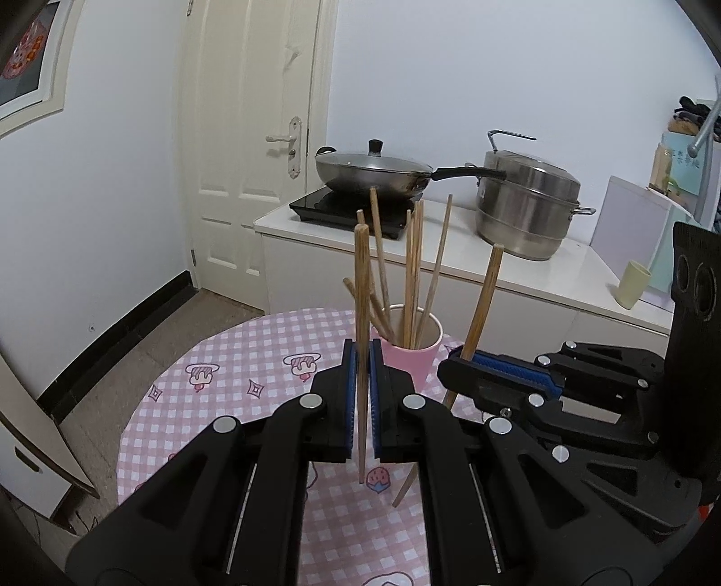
Question: What's the depth to the door at x=253, y=149? Report lengths in cm. Answer in JSON.
Answer: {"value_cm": 105.9}

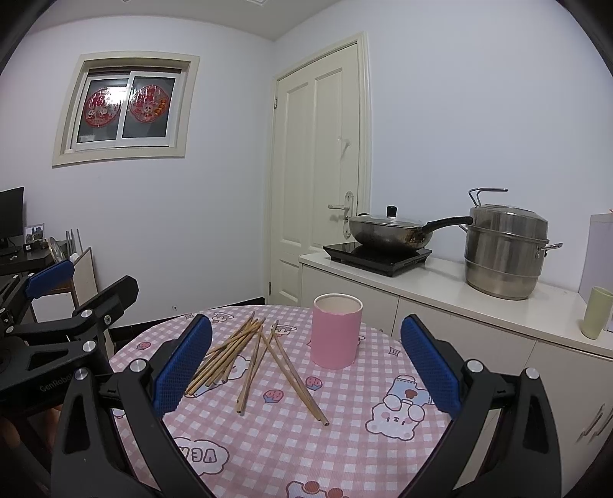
Question: What's the depth to the white counter at x=440, y=276? Report lengths in cm. Answer in JSON.
Answer: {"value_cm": 65.6}

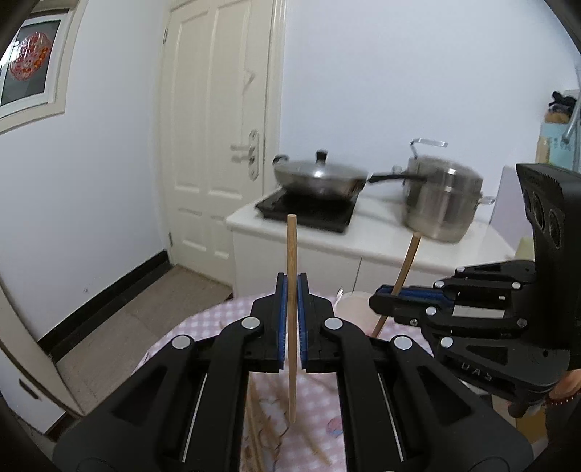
Question: What's the depth to point x=383, y=269? Report lengths in cm. Answer in JSON.
Answer: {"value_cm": 53.0}

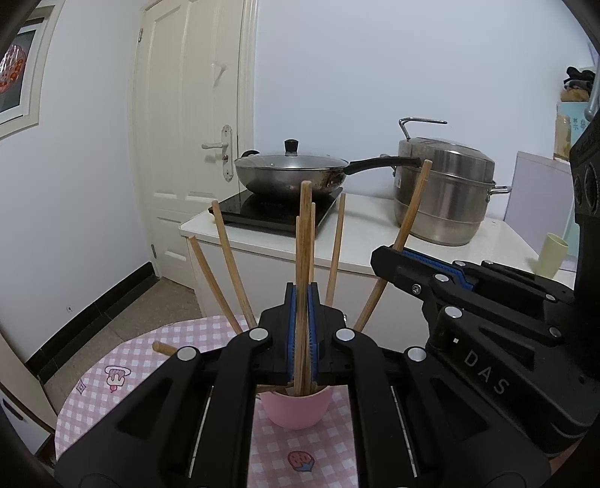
Question: What's the depth to point x=346, y=72? Report lengths in cm. Answer in JSON.
Answer: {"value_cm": 68.3}

